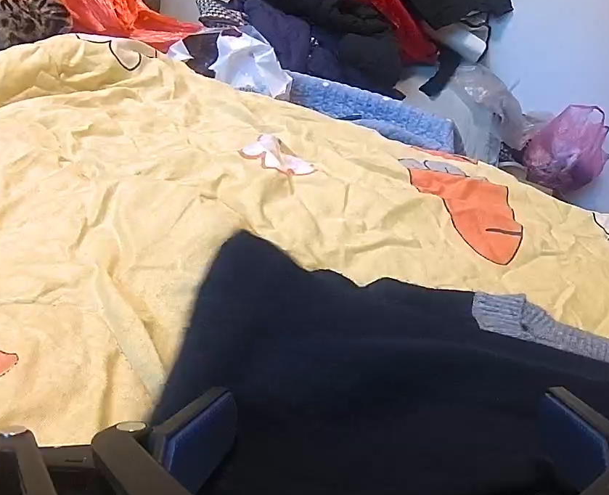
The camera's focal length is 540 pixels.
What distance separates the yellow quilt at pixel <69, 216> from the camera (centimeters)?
27.6cm
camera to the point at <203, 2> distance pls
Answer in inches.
60.6in
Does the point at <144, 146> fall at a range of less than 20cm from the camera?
No
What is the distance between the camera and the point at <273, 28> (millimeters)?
1423mm
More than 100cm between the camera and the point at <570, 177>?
Yes
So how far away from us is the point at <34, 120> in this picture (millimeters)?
373mm
